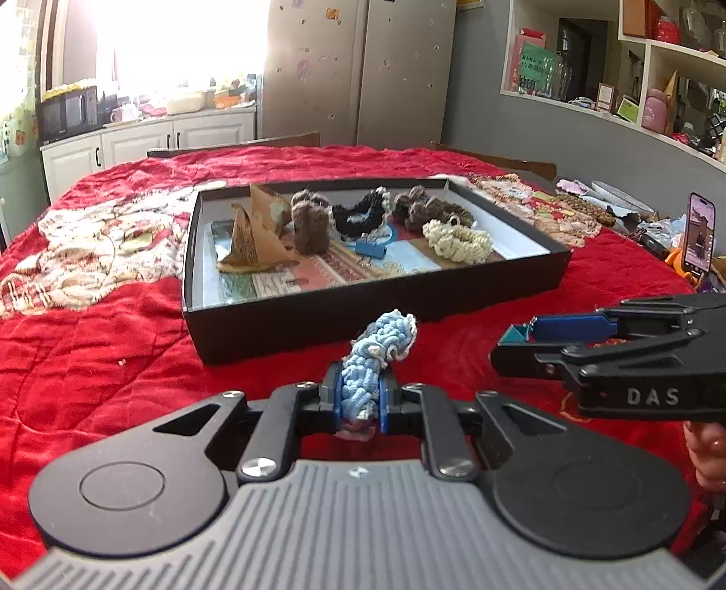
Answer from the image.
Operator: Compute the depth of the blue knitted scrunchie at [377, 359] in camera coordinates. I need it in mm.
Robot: 139 millimetres
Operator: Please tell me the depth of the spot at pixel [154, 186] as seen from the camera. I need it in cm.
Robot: 45.0 centimetres
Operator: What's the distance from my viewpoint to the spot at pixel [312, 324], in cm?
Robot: 19.4 centimetres
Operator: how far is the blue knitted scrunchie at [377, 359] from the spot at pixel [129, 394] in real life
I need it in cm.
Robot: 14.3 centimetres
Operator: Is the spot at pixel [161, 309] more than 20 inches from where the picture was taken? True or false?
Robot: false
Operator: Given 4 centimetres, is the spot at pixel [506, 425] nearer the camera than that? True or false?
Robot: false
